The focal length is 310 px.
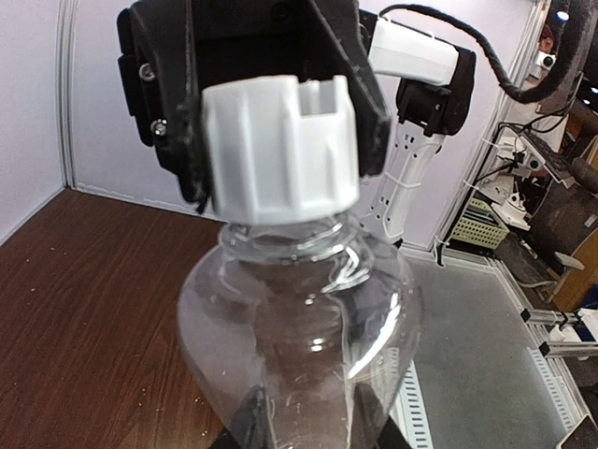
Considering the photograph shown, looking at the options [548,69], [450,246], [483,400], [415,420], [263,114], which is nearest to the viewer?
[263,114]

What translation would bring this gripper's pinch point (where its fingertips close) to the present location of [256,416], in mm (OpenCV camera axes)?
(-11, -16, -37)

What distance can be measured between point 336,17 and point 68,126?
0.83 metres

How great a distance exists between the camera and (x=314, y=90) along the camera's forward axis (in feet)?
0.21

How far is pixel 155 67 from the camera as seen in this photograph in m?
0.06

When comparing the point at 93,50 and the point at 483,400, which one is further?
the point at 93,50

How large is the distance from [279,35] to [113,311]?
0.48m

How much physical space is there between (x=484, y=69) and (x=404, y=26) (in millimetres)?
443

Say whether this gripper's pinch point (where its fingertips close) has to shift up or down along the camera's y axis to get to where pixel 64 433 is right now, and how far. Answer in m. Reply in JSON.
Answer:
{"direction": "down", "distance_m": 0.189}

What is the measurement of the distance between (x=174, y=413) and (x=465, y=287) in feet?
2.24

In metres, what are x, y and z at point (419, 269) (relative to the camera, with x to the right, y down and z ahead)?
(0.271, 0.086, 0.726)

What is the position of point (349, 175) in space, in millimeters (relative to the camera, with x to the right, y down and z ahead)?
(10, -13, 69)

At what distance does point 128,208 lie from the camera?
65.1 cm

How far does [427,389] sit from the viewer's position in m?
0.44

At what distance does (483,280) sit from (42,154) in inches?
46.39

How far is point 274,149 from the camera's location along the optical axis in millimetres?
62

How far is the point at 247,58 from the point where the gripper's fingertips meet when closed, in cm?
12.3

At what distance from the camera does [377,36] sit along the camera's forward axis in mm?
229

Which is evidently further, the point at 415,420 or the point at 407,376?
the point at 407,376

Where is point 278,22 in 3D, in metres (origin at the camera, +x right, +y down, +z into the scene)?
(-0.010, -0.078, 0.099)

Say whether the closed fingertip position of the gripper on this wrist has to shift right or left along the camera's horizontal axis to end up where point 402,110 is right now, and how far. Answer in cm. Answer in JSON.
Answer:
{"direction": "right", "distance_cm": 13.3}

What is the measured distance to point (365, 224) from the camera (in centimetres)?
50.1

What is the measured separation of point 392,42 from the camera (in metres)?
0.25

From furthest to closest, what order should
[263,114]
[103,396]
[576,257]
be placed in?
1. [576,257]
2. [103,396]
3. [263,114]

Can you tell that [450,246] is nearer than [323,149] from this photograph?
No

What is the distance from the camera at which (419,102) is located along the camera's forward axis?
38.4cm

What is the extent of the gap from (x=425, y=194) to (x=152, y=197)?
2.199 feet
